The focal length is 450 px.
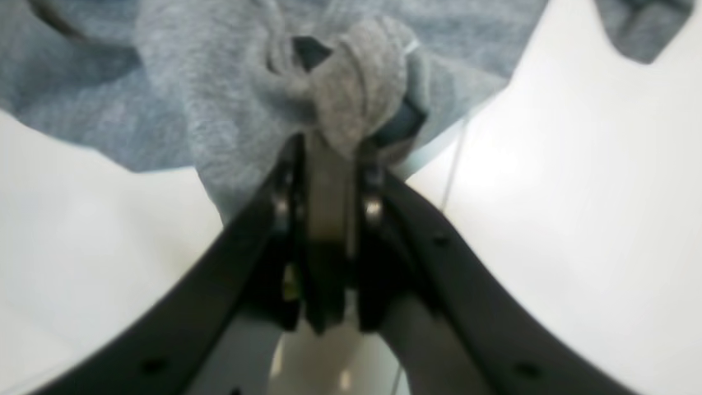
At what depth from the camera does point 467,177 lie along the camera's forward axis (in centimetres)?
23.9

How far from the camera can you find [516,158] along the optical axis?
236 millimetres

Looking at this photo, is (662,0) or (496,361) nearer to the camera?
(496,361)

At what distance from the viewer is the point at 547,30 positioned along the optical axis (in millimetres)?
233

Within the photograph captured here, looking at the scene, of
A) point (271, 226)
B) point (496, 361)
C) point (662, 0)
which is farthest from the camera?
point (662, 0)

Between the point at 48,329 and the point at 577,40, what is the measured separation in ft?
1.106

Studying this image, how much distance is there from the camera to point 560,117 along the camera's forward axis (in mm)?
234

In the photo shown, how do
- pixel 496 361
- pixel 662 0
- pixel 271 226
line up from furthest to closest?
1. pixel 662 0
2. pixel 271 226
3. pixel 496 361

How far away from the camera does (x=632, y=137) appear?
0.758 ft

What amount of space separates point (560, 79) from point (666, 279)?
0.376 ft

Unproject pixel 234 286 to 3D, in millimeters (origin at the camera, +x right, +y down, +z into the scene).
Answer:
(-19, 14, 72)

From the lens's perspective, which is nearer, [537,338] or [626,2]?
[537,338]

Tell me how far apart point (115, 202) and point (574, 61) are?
26.1 cm

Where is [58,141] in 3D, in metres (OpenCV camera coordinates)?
(-0.171, -0.032, 0.259)

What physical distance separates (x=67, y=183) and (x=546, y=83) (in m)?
0.272

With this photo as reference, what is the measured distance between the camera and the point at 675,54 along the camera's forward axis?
22.8cm

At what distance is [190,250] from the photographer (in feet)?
0.831

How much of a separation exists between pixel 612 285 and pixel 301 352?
168mm

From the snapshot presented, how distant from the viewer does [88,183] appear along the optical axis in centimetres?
25.8

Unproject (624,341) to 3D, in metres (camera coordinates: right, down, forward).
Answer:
(0.141, 0.075, 0.234)

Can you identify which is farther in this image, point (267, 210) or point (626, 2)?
point (626, 2)

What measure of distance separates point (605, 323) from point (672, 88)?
0.123 meters

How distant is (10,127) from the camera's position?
262 millimetres
